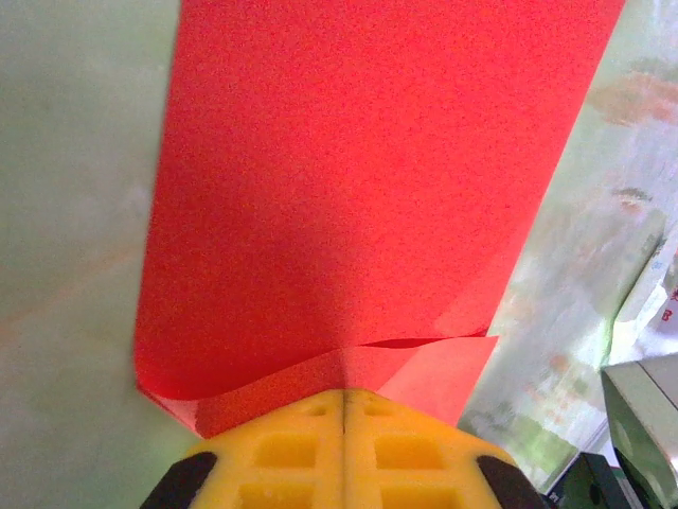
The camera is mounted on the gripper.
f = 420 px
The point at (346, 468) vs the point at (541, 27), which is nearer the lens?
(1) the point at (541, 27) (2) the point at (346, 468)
(2)

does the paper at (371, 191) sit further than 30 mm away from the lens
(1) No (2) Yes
(2)

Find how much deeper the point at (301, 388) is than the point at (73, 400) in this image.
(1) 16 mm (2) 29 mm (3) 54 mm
(2)

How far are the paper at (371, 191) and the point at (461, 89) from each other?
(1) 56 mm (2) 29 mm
(2)

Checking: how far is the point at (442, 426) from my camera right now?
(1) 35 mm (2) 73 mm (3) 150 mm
(2)

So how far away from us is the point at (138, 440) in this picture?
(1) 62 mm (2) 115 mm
(1)

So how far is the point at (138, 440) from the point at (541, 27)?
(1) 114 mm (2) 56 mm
(1)

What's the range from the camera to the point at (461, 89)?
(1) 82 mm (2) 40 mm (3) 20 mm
(1)

